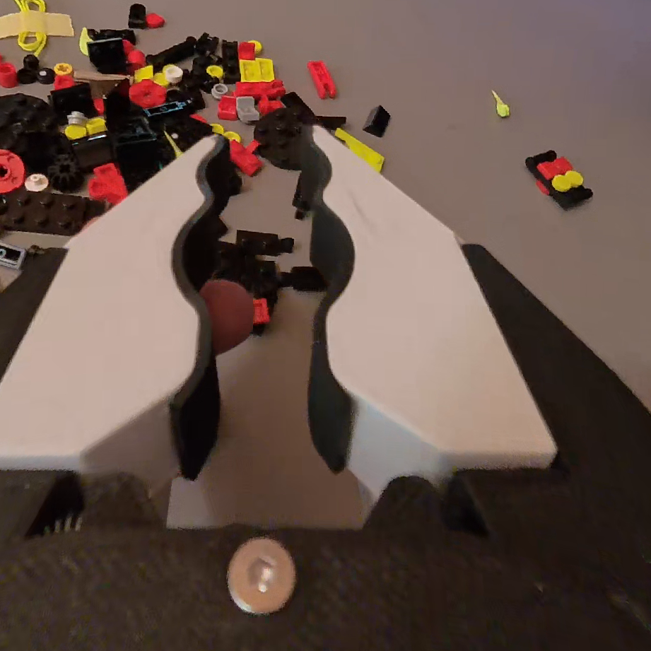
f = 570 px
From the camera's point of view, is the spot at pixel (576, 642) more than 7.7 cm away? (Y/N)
N
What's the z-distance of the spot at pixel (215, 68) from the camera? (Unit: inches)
9.6 in
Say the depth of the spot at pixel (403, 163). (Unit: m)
0.253 m
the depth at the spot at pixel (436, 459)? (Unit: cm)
7.1 cm
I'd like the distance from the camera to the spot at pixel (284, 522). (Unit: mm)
181 mm
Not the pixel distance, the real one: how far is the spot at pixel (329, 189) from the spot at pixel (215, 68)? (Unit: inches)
6.9 in
